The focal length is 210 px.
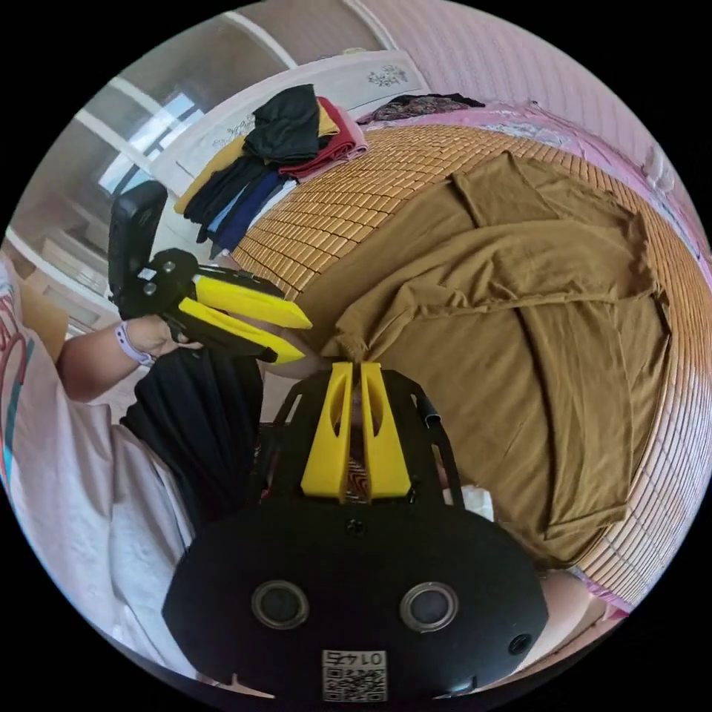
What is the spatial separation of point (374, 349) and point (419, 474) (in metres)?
0.14

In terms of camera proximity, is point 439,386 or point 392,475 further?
point 439,386

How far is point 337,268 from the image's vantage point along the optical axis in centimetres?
26.4

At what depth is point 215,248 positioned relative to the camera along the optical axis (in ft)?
1.62

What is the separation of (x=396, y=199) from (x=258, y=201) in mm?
439

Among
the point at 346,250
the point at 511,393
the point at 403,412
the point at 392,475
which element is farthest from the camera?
the point at 346,250

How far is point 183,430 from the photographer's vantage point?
0.17m

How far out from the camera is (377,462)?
66 millimetres

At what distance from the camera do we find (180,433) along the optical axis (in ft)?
0.55

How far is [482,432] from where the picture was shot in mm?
145

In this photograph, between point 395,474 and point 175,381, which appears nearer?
point 395,474

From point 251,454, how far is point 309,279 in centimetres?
25.3

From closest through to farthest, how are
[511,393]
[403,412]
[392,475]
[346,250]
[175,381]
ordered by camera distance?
[392,475], [403,412], [511,393], [175,381], [346,250]

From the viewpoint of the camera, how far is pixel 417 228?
9.11 inches

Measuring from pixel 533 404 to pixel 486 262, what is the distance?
147 millimetres

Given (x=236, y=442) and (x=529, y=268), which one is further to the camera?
(x=236, y=442)

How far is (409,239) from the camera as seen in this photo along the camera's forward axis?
23.0cm

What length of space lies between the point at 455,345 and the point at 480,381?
38 mm

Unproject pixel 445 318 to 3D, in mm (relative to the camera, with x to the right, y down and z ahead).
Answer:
(82, -42, 182)

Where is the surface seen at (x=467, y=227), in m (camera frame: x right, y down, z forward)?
(0.134, -0.166, 0.201)

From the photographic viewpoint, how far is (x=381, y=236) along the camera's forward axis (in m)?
0.25

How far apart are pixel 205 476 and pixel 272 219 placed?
1.905 ft

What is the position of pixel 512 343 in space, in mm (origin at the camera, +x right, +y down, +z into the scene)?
(132, -17, 149)
